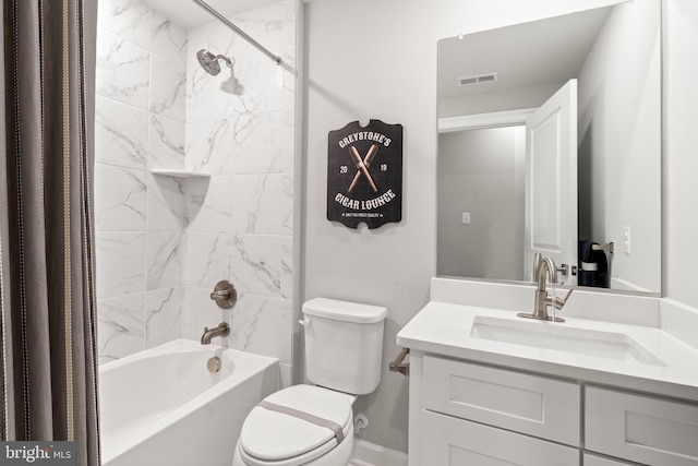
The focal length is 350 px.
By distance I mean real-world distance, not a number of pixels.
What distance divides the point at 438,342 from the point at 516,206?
77 cm

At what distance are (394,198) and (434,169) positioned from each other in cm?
23

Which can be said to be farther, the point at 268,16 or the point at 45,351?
the point at 268,16

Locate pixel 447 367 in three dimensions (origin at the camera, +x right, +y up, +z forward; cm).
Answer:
(29, -40, 103)

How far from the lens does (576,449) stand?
35.1 inches

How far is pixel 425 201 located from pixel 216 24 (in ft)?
5.48

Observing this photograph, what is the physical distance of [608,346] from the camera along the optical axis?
1165mm

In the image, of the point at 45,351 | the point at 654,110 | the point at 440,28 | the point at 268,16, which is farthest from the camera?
the point at 268,16

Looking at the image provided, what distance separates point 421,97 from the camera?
1.63 m

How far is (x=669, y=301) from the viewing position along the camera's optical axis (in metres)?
1.18

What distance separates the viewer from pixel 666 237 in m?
1.20

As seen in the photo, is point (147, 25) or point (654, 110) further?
point (147, 25)

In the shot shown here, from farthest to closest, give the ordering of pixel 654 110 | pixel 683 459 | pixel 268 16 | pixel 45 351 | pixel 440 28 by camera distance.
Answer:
1. pixel 268 16
2. pixel 440 28
3. pixel 654 110
4. pixel 683 459
5. pixel 45 351

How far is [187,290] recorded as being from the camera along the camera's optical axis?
218cm

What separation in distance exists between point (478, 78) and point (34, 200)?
161 cm

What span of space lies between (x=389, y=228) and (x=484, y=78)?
0.80 meters

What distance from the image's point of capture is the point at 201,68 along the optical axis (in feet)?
7.03

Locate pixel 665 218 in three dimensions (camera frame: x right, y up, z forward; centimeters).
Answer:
(110, 5, 121)

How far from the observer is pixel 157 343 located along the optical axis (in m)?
2.05

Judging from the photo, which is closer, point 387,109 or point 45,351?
point 45,351

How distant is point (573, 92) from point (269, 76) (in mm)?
1472

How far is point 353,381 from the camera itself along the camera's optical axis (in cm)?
159

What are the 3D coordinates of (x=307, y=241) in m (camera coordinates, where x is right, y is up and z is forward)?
(-0.23, -0.05, 1.91)
